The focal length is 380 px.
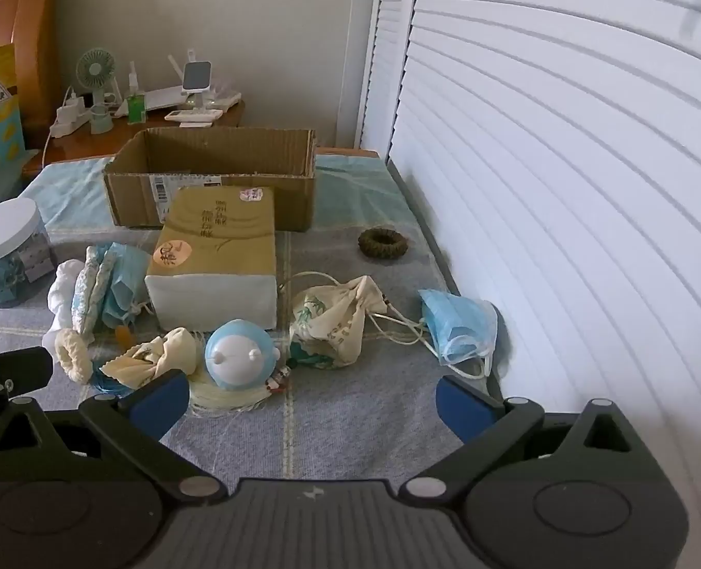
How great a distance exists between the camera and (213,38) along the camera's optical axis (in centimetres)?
82.6

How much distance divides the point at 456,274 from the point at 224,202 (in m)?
0.23

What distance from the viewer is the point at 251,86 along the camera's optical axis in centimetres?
93.8

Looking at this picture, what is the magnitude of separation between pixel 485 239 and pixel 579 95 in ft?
0.52

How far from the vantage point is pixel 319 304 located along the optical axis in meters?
0.28

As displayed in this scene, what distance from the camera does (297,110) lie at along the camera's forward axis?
1.01m

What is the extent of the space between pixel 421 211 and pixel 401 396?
281 mm

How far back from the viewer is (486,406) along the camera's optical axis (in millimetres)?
97

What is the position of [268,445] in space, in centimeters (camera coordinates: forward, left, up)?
(22.4, 5.0, -10.2)

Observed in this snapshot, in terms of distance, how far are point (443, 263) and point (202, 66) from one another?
0.70 meters

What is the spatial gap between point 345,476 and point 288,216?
0.26 metres

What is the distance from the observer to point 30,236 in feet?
0.86

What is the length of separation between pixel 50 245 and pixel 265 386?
0.28 metres

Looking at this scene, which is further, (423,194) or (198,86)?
(198,86)

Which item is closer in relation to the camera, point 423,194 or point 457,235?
point 457,235

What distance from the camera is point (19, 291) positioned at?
275mm

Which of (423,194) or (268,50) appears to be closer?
(423,194)

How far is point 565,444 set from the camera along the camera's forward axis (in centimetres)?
6.6

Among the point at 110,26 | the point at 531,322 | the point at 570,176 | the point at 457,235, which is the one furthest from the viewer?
the point at 110,26

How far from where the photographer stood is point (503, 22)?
0.25 metres

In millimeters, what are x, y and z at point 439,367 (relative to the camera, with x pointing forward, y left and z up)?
(285, -68, -63)

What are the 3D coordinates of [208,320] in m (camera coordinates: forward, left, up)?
(0.274, 0.106, -0.027)

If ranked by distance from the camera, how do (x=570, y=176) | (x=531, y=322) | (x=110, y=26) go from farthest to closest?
(x=110, y=26)
(x=531, y=322)
(x=570, y=176)
